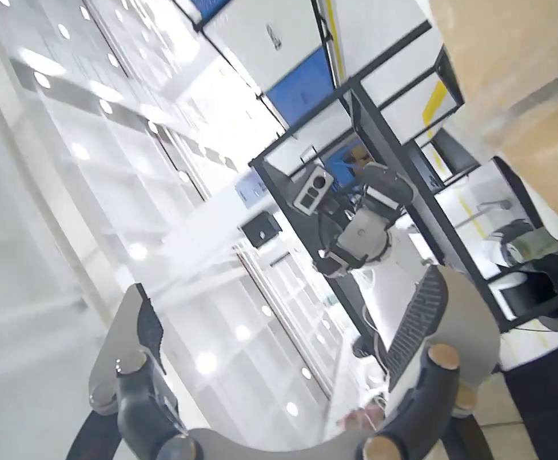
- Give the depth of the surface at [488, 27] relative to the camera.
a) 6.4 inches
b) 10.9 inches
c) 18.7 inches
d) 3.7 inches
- a
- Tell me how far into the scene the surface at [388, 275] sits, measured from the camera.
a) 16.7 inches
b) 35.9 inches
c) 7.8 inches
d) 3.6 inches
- a
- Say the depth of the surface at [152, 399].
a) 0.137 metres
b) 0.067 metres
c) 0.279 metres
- b
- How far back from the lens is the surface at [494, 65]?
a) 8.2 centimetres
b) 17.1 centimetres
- b
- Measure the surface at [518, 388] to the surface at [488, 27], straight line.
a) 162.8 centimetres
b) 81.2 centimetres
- b
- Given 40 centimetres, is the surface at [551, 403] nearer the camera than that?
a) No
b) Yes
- a
